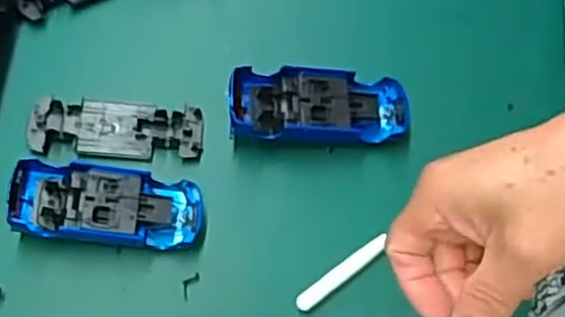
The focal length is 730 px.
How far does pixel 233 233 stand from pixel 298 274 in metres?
0.055

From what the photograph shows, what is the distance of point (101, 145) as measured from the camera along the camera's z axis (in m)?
0.538

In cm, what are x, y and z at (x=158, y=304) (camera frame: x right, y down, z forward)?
(-8.6, 10.1, 48.9)

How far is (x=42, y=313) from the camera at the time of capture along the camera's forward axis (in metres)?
0.481

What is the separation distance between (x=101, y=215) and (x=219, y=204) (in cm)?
8.7

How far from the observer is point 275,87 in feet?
1.789

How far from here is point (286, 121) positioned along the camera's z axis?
52.8 centimetres

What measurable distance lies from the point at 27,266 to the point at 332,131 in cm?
23.7

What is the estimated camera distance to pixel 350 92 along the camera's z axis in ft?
1.815

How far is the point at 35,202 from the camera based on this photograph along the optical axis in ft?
1.617

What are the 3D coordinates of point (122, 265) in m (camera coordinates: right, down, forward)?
(-0.113, 0.075, 0.500)

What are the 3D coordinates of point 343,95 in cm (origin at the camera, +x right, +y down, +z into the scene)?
(4.3, -4.5, 54.9)

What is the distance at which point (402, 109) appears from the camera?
55.9 cm

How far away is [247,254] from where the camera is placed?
0.510 m

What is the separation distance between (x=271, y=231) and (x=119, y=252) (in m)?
0.110

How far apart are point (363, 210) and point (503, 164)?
24.6 cm

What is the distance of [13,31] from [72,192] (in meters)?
0.181

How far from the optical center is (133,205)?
49.5cm
